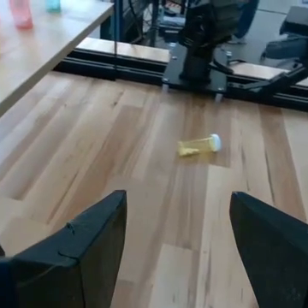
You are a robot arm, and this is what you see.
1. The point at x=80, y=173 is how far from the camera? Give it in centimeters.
Approximately 37.2 cm.
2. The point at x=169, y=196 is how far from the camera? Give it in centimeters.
Approximately 35.5 cm.
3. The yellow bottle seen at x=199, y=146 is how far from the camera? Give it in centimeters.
Approximately 41.9 cm.
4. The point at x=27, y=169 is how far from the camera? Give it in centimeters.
Approximately 37.2 cm.
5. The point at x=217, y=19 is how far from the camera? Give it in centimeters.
Approximately 46.3 cm.
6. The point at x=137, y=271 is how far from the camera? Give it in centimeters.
Approximately 28.0 cm.
